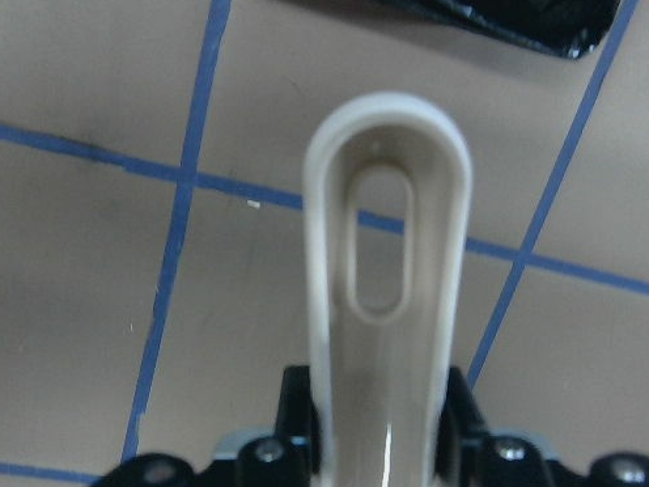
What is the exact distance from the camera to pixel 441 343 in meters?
0.136

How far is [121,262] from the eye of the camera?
0.389 metres

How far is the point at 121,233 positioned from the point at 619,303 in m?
0.359

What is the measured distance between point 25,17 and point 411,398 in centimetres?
30.4

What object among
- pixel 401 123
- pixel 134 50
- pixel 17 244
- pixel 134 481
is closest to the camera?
pixel 134 481

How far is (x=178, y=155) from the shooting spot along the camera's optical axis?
371mm

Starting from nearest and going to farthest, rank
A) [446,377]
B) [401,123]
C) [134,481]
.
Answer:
[134,481] < [401,123] < [446,377]

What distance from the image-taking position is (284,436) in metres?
0.114

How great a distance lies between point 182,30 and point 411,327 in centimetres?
26.4

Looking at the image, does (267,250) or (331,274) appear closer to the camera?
(331,274)

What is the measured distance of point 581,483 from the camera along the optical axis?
0.105 metres

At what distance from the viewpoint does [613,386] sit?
0.483 m

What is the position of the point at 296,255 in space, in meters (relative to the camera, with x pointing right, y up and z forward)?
(-0.019, -0.008, 0.405)

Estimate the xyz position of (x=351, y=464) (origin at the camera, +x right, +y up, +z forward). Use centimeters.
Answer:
(0.7, -5.8, 16.0)

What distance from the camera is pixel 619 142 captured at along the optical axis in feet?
1.341

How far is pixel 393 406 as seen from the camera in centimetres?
15.5

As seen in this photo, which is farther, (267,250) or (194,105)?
(267,250)

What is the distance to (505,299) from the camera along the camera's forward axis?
44.0cm

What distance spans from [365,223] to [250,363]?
128 millimetres

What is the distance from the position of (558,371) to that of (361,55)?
0.283m

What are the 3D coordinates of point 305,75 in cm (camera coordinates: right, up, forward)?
(-1.1, 9.9, 36.5)

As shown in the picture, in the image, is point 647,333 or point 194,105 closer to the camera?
point 194,105

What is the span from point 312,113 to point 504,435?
0.289 m
